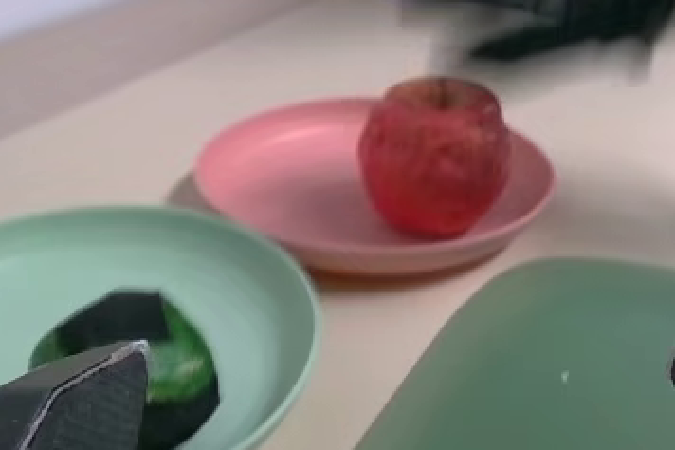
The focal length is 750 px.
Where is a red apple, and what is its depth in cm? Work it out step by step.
Pixel: (435, 154)
Endpoints: (357, 158), (509, 158)
Size in pixels = 509 - 357 = 152 px
Physical size ≈ 7.3 cm
Depth = focal length * physical size / size in pixels = 750 * 7.3 / 152 = 36.0 cm
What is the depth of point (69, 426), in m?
0.076
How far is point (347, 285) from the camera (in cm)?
34.6
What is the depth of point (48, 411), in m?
0.072
